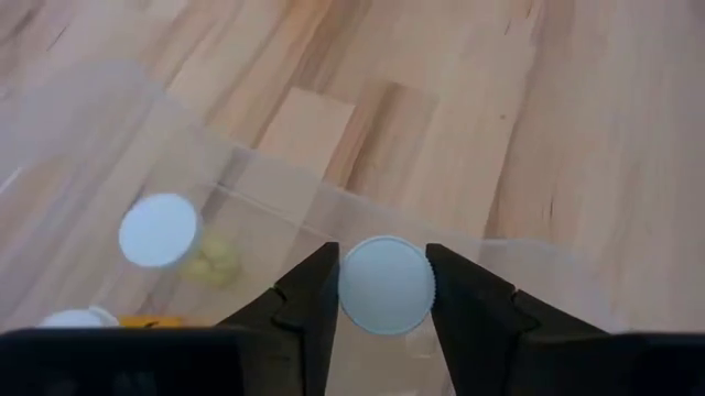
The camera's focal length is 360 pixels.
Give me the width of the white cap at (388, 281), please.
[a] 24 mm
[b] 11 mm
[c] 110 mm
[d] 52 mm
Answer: [a]
